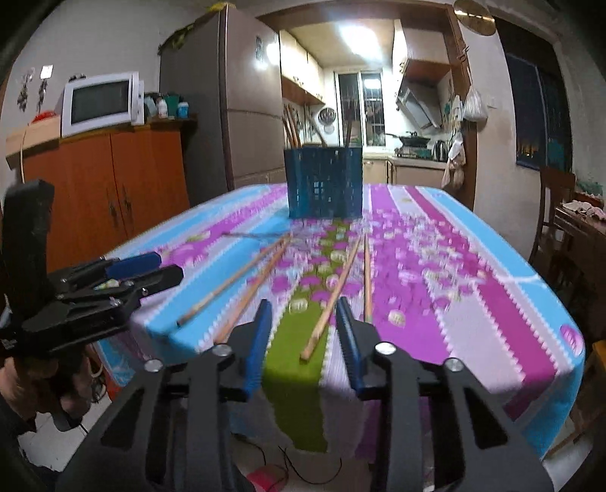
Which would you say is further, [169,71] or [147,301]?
[169,71]

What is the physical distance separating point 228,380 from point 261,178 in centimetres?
127.7

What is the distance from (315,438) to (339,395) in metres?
0.071

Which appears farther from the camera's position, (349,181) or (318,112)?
(318,112)

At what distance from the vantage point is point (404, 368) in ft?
0.209

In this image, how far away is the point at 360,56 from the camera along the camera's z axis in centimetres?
239.7

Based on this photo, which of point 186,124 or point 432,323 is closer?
point 432,323

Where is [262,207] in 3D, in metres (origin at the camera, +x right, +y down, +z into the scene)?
(-0.103, -0.107, 0.569)

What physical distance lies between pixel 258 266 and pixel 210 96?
42.94 inches

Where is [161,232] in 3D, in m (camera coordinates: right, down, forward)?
(-0.330, -0.043, 0.466)

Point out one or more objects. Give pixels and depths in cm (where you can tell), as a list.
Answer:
- orange cabinet (105, 182)
- holder (324, 184): 40.7 cm
- microwave (100, 102)
- fridge (249, 110): 104.4 cm

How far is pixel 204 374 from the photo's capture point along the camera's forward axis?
0.063 m

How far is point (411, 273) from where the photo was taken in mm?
246

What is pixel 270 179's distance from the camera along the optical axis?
4.365ft

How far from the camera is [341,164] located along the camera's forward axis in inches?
15.04

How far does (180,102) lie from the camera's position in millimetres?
898

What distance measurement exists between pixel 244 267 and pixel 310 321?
126 millimetres

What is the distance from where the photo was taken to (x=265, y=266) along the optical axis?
286 mm
